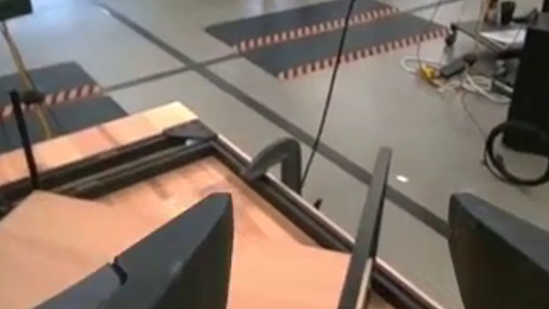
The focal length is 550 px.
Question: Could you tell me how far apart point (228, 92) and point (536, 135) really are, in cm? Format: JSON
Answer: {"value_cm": 153}

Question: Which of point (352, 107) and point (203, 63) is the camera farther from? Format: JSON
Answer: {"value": "point (203, 63)"}

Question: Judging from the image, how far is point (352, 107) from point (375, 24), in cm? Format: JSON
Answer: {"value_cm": 129}

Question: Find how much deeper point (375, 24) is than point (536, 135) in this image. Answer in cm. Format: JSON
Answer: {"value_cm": 159}

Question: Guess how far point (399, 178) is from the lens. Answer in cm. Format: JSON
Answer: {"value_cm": 227}

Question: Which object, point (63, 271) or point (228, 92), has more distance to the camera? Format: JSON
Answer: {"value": "point (228, 92)"}

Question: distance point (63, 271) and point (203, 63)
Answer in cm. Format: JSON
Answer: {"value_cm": 279}

